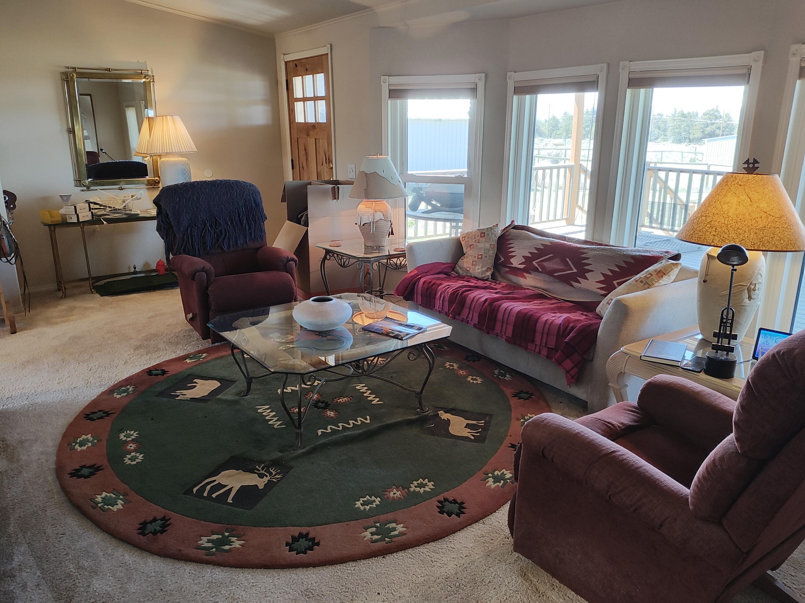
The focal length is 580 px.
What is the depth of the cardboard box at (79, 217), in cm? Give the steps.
Opposite edges: (66, 219), (92, 215)
Real size ≈ 22.5 cm
Size in pixels = √((92 - 66)² + (219 - 215)²) = 26 px
Distance = focal length × real size / size in pixels = 580 × 22.5 / 26 = 501.9 cm
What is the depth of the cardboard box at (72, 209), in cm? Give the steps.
Opposite edges: (59, 211), (89, 206)
Real size ≈ 26.5 cm
Size in pixels = √((89 - 59)² + (211 - 206)²) = 30 px
Distance = focal length × real size / size in pixels = 580 × 26.5 / 30 = 512.3 cm
